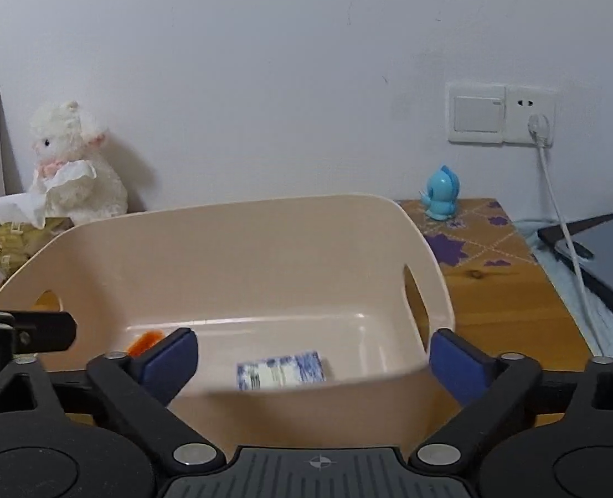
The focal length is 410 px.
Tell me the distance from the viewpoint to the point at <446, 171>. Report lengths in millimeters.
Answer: In this image, the depth of the point at <446, 171> is roughly 511 millimeters.
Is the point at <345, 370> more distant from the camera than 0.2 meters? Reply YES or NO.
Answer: YES.
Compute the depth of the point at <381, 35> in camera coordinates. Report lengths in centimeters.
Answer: The camera sees the point at <381, 35> at a depth of 50.1 centimeters.
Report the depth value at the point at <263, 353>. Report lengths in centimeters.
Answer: The z-distance from the camera to the point at <263, 353> is 34.2 centimeters.
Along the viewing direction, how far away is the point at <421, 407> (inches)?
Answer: The z-distance from the camera to the point at <421, 407> is 6.9 inches.
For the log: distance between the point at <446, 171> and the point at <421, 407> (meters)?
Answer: A straight line from the point at <446, 171> to the point at <421, 407> would be 0.400 meters long.
